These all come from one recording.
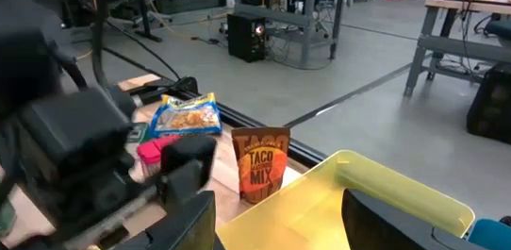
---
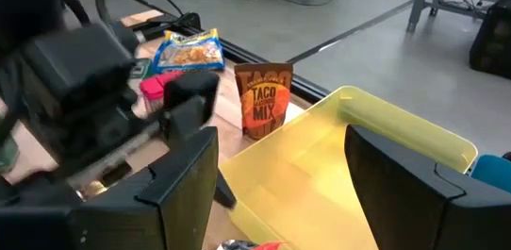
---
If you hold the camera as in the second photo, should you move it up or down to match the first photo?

Up

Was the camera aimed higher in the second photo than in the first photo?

No

